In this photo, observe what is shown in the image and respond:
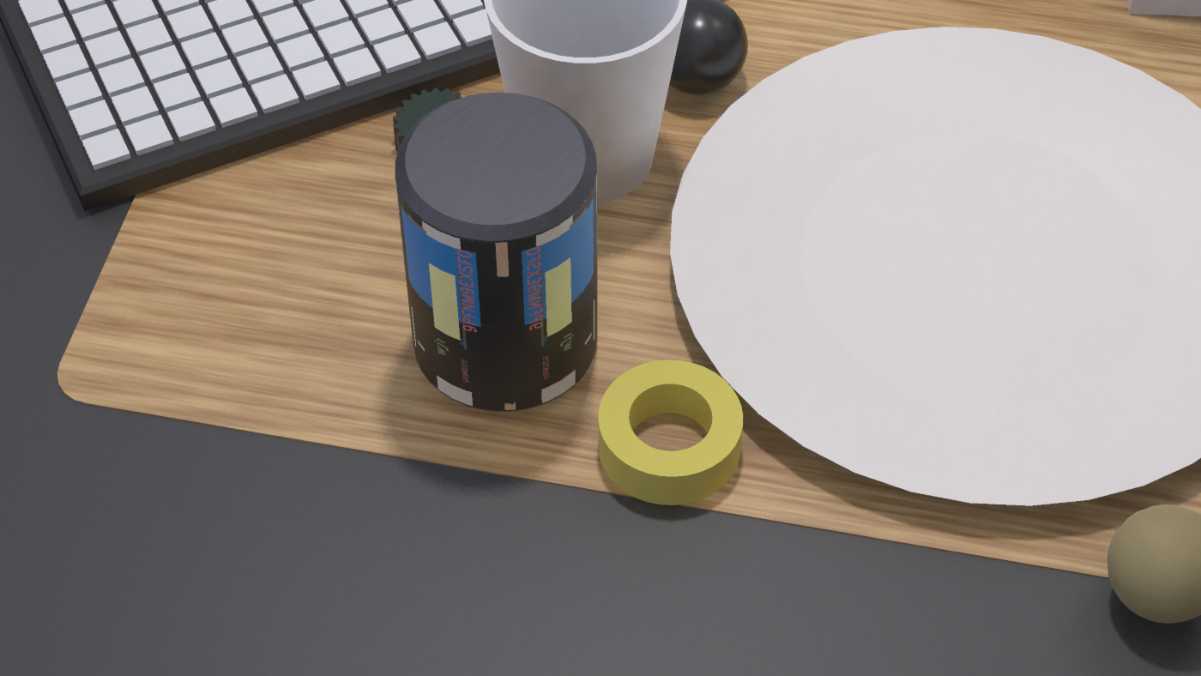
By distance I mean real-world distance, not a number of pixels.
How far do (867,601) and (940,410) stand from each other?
0.09 meters

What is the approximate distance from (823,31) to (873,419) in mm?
226

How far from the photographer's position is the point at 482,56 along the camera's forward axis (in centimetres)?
98.7

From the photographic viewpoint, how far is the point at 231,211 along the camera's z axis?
94.9cm

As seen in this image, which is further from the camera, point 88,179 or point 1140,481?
point 88,179

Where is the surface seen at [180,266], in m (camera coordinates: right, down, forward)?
(-0.174, -0.030, 0.930)

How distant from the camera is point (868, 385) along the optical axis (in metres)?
0.88

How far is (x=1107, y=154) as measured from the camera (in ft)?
3.15

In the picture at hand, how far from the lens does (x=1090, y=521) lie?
2.791 ft

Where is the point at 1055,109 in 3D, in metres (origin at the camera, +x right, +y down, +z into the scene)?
(0.197, -0.099, 0.972)

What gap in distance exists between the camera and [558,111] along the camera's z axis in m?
0.83

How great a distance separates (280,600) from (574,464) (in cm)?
12.4

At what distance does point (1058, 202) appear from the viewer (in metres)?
0.95

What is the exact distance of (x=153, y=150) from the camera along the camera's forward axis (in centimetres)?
95.1

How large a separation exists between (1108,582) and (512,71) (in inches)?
12.00

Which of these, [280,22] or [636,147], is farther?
[280,22]

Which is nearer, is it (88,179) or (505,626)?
(505,626)
